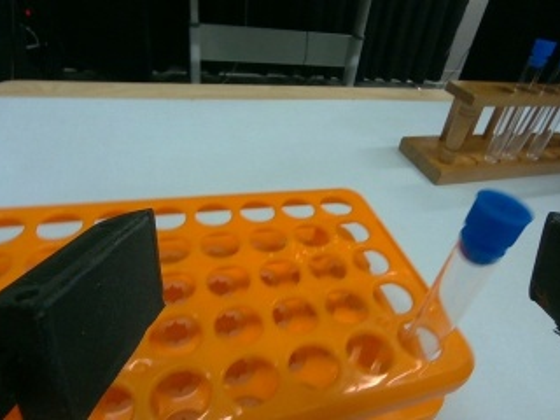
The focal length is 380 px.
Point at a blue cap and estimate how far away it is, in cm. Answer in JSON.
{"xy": [499, 217], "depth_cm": 10.7}
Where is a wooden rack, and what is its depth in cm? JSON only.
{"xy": [447, 154], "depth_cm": 34.7}
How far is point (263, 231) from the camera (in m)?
0.19
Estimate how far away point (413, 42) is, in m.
2.48
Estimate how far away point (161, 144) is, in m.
0.33
